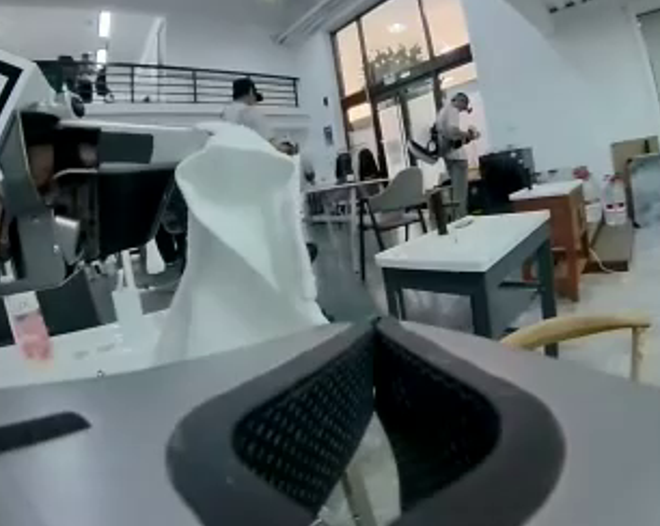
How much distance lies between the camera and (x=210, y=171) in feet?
0.65

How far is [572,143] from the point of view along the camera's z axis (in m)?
3.27

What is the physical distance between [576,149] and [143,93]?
719.3 cm

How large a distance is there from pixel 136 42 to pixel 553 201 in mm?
7024

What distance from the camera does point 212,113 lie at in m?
5.86

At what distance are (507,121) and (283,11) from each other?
5.76m

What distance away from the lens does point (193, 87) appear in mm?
5645

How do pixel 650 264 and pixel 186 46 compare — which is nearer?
pixel 650 264

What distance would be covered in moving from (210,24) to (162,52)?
117.9 cm

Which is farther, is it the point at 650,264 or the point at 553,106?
the point at 553,106

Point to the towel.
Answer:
[229,238]

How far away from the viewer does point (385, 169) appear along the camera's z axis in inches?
245.00

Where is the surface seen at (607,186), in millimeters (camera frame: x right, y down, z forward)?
(2993, -649, 2731)

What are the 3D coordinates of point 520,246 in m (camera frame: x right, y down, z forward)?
(0.630, -0.026, 0.988)

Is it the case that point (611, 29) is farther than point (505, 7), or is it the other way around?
point (505, 7)

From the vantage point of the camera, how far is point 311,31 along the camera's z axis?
6031mm

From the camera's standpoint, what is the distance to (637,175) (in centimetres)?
249.8

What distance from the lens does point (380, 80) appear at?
5.64 meters
